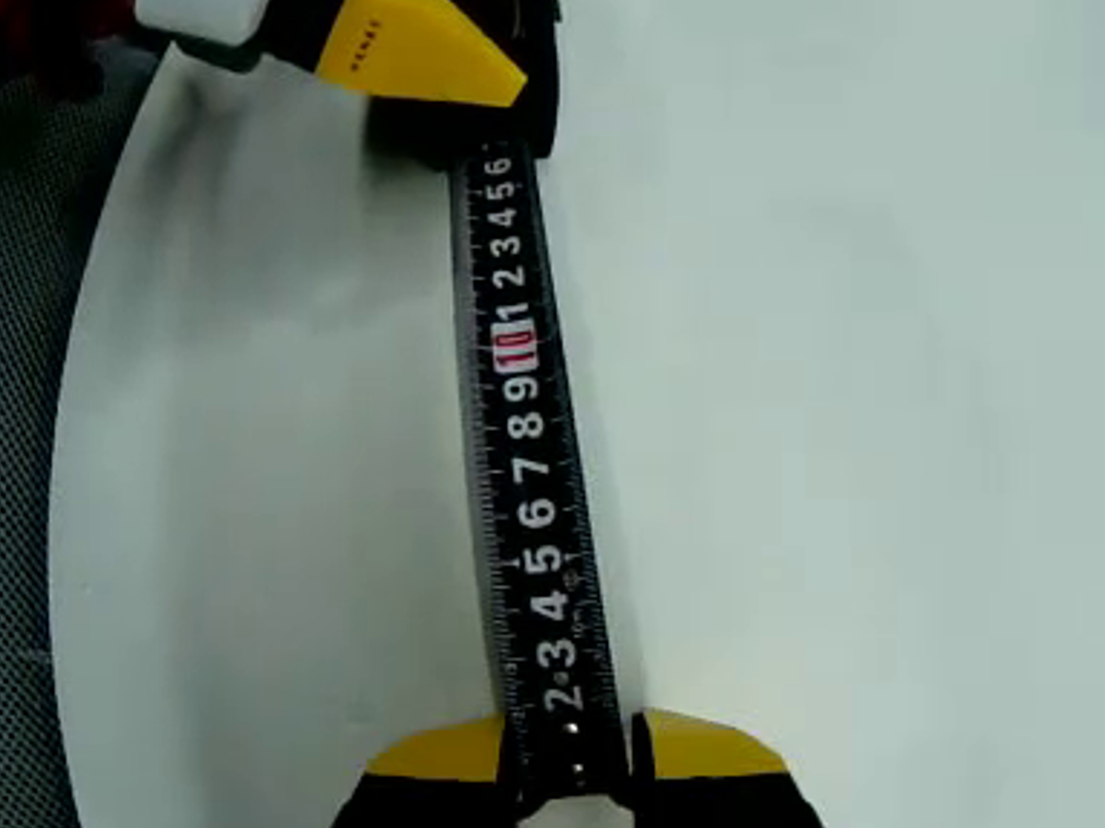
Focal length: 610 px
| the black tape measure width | 0.022 meters. |
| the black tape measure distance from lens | 0.119 meters. |
